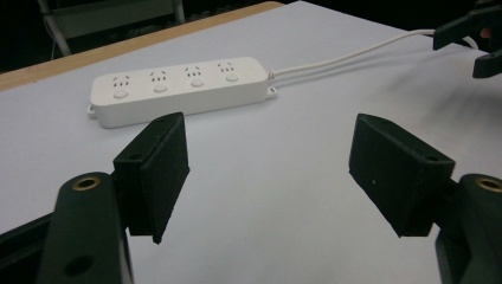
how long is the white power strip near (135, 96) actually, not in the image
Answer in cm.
20.1 cm
